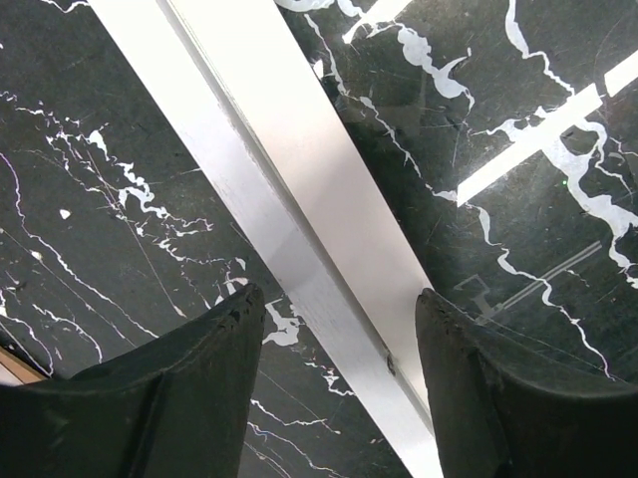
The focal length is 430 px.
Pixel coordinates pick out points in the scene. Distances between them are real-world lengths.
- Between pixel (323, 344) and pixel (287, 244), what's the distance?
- 40 mm.
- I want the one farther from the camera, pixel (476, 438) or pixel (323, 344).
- Pixel (323, 344).
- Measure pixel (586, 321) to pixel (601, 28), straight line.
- 107 mm.
